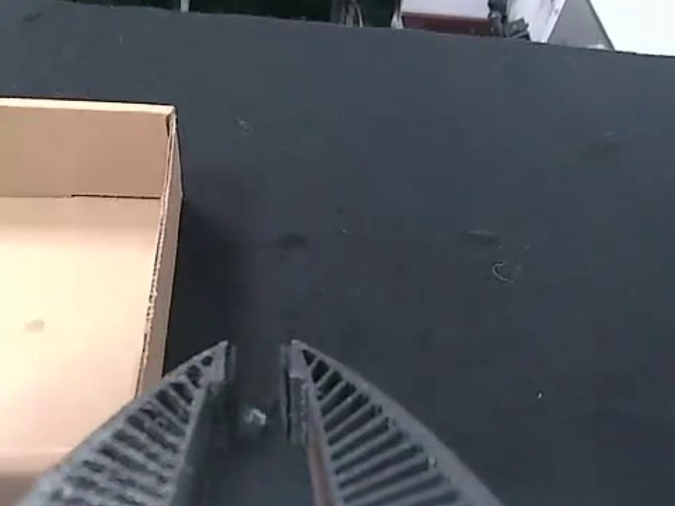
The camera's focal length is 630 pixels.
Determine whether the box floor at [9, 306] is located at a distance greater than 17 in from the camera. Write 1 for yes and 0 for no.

0

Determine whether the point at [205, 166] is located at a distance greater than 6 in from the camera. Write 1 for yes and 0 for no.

1

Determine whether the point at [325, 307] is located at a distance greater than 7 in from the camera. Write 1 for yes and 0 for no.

1

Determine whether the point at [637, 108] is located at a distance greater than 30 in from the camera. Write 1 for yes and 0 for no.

0

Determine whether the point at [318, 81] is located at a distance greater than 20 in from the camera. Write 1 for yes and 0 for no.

0

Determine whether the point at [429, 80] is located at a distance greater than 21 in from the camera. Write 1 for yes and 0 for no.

0

